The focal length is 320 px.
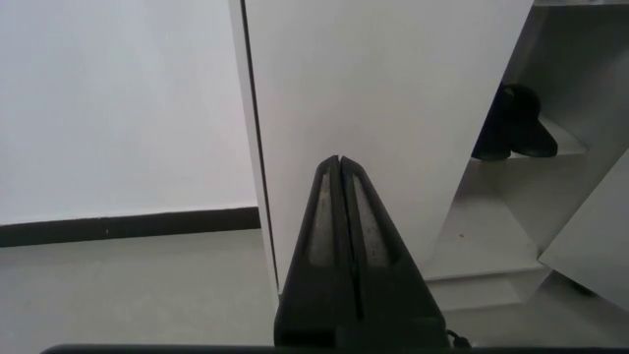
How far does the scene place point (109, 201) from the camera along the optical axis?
701 millimetres

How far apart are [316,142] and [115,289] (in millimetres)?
614

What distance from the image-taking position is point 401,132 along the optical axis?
0.330 m

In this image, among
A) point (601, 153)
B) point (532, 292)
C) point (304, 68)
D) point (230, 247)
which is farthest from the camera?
point (230, 247)

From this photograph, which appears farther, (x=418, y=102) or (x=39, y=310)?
(x=39, y=310)

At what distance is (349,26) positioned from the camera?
25.4 centimetres

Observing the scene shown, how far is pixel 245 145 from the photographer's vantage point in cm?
64.2

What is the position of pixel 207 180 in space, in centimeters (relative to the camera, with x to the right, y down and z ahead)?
(-22.5, 0.1, 69.1)

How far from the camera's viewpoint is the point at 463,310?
65.7cm

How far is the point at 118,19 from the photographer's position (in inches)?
18.92

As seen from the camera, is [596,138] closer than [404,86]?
No

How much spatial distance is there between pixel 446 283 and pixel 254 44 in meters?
0.620

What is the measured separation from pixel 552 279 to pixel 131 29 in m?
0.955

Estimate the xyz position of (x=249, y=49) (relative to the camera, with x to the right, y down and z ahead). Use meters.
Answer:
(-0.050, -0.102, 0.252)

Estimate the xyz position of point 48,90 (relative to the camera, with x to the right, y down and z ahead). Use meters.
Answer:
(-0.443, -0.149, 0.539)

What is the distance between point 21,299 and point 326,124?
77.3 cm

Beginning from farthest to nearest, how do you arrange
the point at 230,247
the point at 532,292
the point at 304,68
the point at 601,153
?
1. the point at 230,247
2. the point at 532,292
3. the point at 601,153
4. the point at 304,68

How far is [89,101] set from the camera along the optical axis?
0.558 m

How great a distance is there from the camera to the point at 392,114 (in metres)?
0.314

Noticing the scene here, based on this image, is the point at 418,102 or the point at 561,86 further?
the point at 561,86

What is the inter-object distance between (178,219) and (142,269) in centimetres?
13.1

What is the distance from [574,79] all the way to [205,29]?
1.890 ft

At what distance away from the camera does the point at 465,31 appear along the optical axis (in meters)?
0.271
